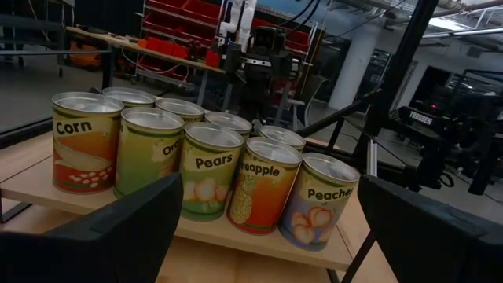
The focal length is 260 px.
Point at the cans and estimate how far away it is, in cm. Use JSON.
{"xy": [206, 177], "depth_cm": 26.6}
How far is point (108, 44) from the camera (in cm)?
287.5
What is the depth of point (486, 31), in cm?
419.8
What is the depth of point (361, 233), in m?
0.442
